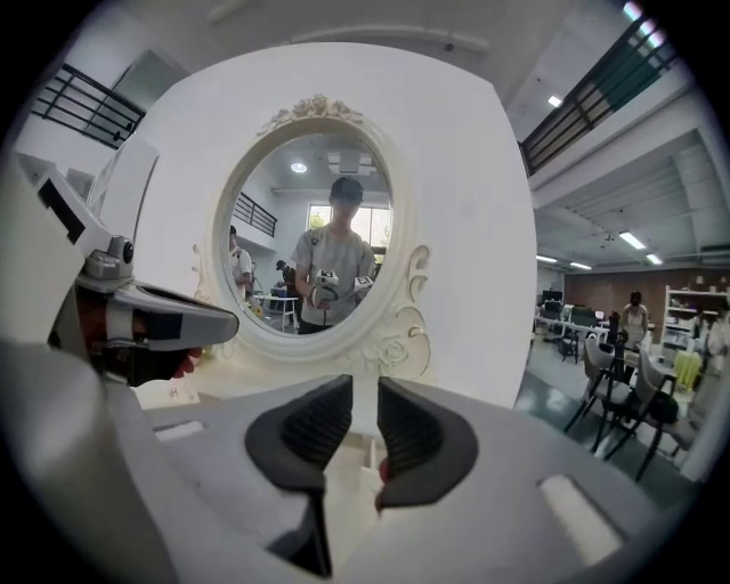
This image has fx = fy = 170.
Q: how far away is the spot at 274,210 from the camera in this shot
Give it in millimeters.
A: 373 millimeters
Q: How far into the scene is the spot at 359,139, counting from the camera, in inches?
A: 13.2 inches
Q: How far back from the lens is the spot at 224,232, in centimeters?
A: 36.4 centimeters
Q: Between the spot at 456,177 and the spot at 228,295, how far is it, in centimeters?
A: 62.4 centimeters
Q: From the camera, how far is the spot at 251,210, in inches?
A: 14.6 inches
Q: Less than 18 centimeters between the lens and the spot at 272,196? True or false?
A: false
